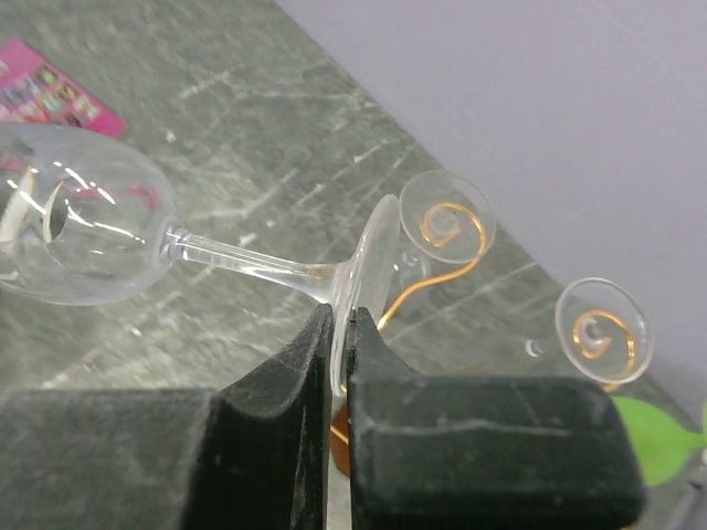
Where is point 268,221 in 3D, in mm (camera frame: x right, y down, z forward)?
(-119, -52, 558)

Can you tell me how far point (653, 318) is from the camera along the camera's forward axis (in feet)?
1.701

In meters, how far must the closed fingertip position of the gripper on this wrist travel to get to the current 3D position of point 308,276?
0.019

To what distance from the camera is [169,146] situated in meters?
0.569

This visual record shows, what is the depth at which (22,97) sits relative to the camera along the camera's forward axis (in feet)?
1.795

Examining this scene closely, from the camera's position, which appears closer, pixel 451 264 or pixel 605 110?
pixel 451 264

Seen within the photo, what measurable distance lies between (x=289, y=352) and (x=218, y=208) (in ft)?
1.610

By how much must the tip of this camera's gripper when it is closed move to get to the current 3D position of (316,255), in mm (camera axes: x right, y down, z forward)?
(-55, -25, 406)

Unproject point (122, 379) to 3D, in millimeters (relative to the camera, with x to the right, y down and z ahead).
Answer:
(-260, 128, 468)

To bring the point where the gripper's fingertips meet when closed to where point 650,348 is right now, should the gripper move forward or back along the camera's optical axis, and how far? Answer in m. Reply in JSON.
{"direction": "forward", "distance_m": 0.135}

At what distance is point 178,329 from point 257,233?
14.9 cm

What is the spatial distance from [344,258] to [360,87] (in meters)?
0.278

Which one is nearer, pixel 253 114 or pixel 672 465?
pixel 672 465

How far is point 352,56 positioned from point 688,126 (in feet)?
1.429

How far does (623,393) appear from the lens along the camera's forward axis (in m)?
0.569

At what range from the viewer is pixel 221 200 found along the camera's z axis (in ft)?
1.827

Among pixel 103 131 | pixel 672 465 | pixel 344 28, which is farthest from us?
pixel 344 28

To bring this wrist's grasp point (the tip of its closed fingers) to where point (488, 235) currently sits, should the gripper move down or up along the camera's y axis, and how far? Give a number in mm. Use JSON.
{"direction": "up", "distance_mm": 34}

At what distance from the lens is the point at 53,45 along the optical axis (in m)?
0.587

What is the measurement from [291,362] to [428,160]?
22.75 inches

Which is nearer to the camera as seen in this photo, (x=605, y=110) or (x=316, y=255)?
(x=605, y=110)

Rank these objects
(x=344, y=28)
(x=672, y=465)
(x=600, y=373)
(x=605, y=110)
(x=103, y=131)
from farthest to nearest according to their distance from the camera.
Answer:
1. (x=344, y=28)
2. (x=103, y=131)
3. (x=605, y=110)
4. (x=672, y=465)
5. (x=600, y=373)

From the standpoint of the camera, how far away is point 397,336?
539 mm

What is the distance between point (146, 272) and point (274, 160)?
45.5cm

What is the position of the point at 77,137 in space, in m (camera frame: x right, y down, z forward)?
(-0.105, -0.046, 0.159)

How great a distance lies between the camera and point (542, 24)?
1.314 ft

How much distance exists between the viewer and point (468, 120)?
544 millimetres
